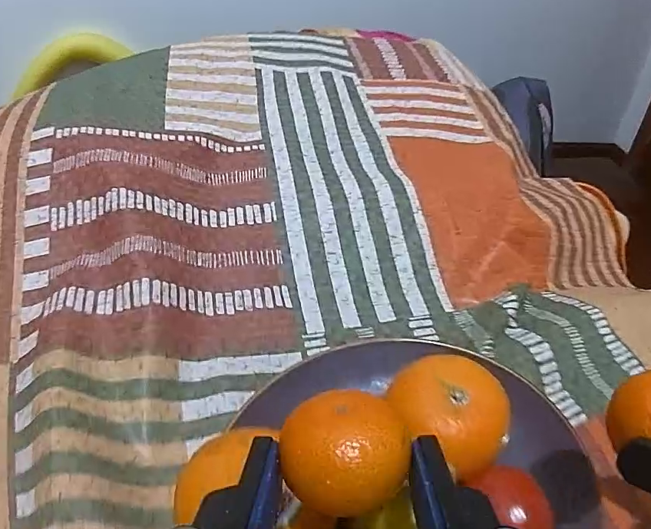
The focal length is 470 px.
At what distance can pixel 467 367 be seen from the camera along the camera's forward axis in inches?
8.24

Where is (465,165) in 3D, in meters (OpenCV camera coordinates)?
(0.120, -0.089, 0.394)

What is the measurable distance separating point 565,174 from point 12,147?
6.174ft

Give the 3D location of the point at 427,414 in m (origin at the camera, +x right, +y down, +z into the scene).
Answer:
(0.044, 0.064, 0.193)

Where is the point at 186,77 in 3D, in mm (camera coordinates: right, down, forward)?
(-127, -176, 400)

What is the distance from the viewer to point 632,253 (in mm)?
1441

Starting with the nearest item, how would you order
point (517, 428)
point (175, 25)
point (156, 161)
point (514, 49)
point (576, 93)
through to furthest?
point (517, 428) → point (156, 161) → point (175, 25) → point (514, 49) → point (576, 93)

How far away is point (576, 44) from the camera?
1.421 m

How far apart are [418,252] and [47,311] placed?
0.826 feet

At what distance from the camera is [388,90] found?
461 millimetres

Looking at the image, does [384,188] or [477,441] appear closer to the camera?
[477,441]

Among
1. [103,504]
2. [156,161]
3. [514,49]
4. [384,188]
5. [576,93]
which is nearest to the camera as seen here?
[103,504]

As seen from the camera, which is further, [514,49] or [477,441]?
[514,49]

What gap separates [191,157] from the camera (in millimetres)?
346

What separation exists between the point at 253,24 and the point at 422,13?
47.4cm

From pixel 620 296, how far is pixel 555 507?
0.212m

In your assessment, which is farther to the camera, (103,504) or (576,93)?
(576,93)

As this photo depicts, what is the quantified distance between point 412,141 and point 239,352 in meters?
0.251

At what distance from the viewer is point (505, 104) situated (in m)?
1.284

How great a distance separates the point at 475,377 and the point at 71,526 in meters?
0.198

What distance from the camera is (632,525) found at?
0.585 ft

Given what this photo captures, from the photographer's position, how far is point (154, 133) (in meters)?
0.344

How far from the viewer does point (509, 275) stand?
12.65 inches
